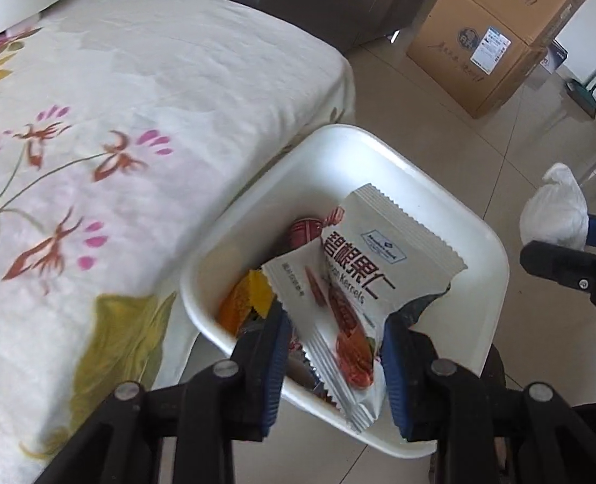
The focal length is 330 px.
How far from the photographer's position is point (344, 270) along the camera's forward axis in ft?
0.409

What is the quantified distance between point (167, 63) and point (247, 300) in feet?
0.784

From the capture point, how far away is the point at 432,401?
0.069 m

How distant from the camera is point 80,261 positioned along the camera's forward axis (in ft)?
0.436

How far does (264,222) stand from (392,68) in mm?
783

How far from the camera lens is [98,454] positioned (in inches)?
2.04

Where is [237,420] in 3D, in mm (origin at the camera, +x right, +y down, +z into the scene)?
(-15, 42, 69)

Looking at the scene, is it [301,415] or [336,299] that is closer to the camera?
[336,299]

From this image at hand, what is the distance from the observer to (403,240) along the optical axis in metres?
0.129

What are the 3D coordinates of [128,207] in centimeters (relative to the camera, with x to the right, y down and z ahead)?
(-8.6, -1.6, 15.2)

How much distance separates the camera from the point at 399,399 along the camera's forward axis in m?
0.074

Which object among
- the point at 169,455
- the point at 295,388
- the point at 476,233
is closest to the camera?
the point at 295,388

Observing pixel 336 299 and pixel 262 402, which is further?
pixel 336 299

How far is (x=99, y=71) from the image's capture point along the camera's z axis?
18.9cm

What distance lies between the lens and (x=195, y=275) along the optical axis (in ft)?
0.644

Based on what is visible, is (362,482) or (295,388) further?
(362,482)

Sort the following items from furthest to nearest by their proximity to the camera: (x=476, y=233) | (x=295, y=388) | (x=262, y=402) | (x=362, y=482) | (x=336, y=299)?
1. (x=362, y=482)
2. (x=476, y=233)
3. (x=295, y=388)
4. (x=336, y=299)
5. (x=262, y=402)

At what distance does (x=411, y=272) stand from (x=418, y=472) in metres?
0.468

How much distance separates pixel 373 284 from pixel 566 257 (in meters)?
0.097

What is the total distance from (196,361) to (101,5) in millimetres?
435

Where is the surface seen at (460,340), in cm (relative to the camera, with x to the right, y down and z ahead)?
(14.0, 8.9, 25.6)

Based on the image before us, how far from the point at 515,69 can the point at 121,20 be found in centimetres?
91.9

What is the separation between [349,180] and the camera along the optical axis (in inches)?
12.96
